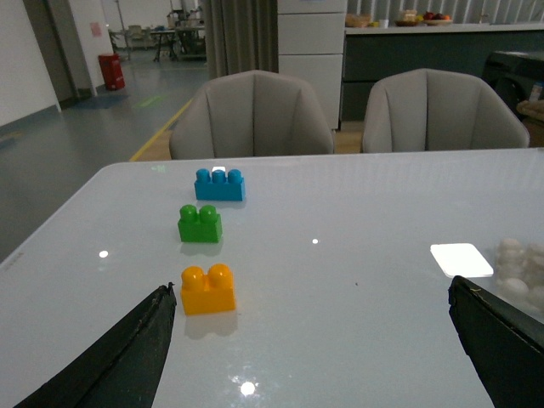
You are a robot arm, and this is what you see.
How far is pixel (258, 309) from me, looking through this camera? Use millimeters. Maybe 426 mm.
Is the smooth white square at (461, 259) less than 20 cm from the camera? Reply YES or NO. NO
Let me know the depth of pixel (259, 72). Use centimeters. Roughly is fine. Approximately 101 cm.
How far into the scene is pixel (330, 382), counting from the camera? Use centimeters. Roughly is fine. 34 cm.
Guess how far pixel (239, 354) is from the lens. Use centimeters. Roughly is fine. Depth: 37 cm.
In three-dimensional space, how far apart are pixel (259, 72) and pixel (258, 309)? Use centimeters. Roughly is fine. About 79 cm, straight-line.
